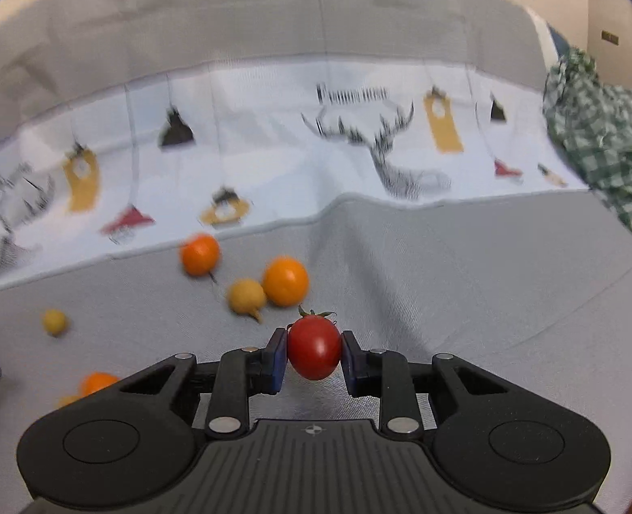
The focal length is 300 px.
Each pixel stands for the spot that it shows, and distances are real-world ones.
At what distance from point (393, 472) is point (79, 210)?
498 mm

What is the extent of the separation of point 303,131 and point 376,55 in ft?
0.682

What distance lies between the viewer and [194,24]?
1.134ft

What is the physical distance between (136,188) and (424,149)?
44.9 cm

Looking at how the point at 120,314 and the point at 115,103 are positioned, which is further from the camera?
the point at 115,103

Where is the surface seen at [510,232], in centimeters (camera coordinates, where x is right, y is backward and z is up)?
(24.0, -32.0, 3.2)

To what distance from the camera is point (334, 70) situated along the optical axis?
441 millimetres

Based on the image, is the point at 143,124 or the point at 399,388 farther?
the point at 143,124

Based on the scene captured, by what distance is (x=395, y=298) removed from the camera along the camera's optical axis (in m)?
0.231

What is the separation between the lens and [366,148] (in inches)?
16.53

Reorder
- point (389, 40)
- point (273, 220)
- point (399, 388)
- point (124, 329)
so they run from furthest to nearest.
point (389, 40), point (273, 220), point (124, 329), point (399, 388)

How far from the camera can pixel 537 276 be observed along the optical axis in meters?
0.261

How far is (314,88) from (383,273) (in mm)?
354

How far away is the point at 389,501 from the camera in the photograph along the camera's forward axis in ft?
0.117

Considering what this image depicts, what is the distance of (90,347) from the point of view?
19.8 centimetres

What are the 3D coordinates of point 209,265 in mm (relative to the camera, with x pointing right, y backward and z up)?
(-95, -259, -8)

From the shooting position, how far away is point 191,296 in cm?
24.7
